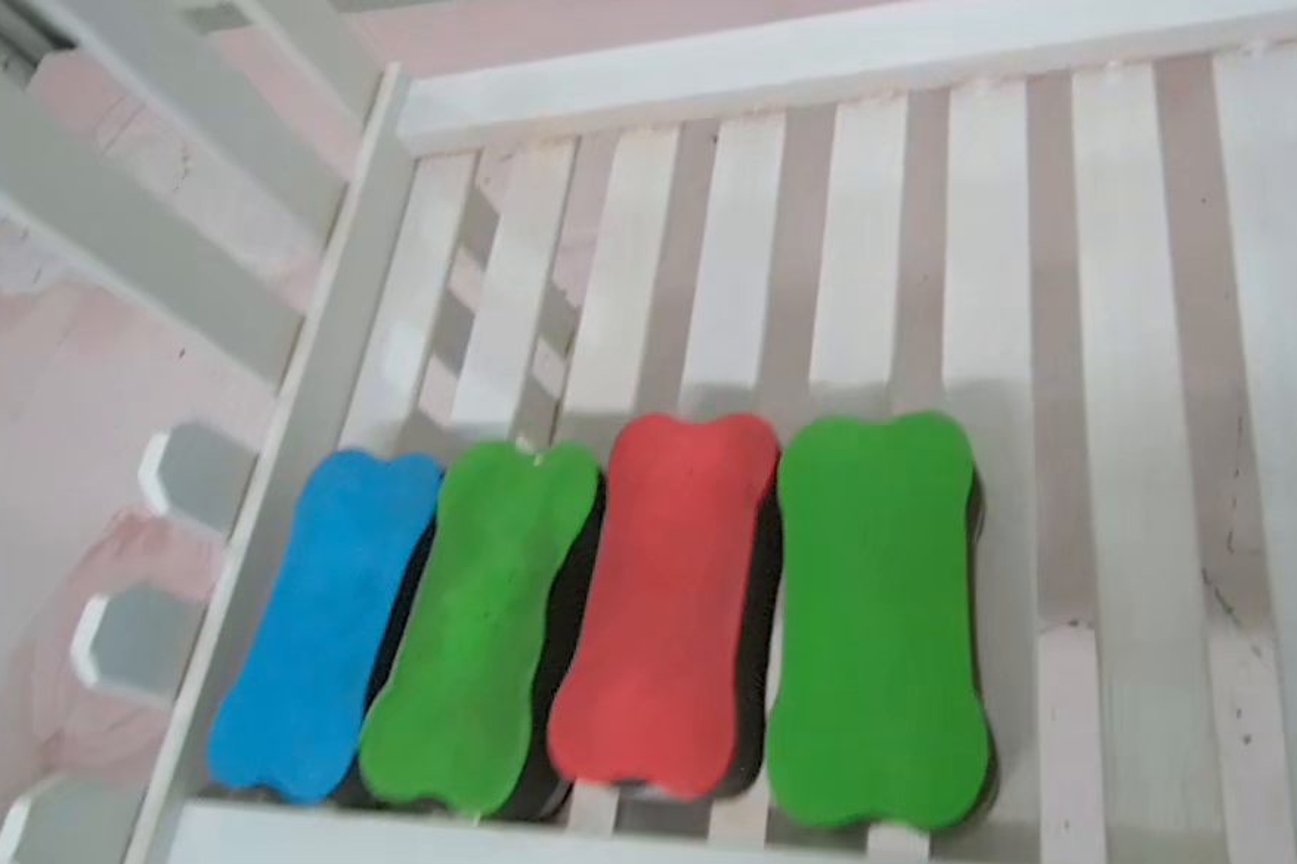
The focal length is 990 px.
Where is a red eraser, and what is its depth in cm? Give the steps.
Location: (658, 705)
Edge pixels: (650, 783), (684, 423)
Apparent size = √((684 - 650)² + (783 - 423)²) = 362 px
Real size ≈ 6.6 cm
Depth = focal length · real size / apparent size = 990 · 6.6 / 362 = 18.0 cm
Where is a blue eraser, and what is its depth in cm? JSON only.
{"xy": [284, 736], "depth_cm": 20.3}
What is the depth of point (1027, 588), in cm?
19.3
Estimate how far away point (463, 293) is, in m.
0.276
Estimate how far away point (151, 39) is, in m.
0.217
